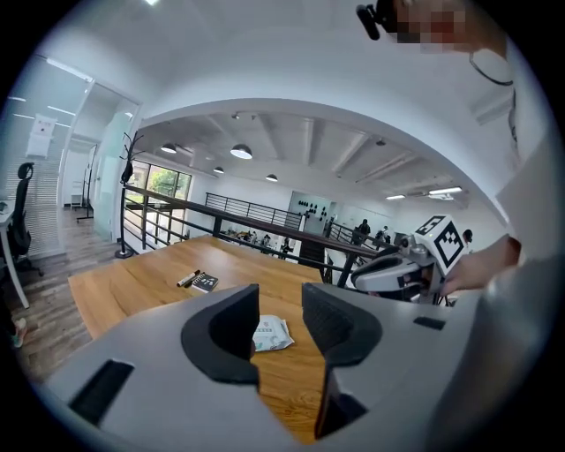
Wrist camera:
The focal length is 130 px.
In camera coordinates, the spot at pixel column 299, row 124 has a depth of 11.1 ft.
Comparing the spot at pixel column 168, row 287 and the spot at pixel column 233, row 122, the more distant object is the spot at pixel column 233, row 122.
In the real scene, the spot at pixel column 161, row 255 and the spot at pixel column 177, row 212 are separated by 22.6 ft, point to point.
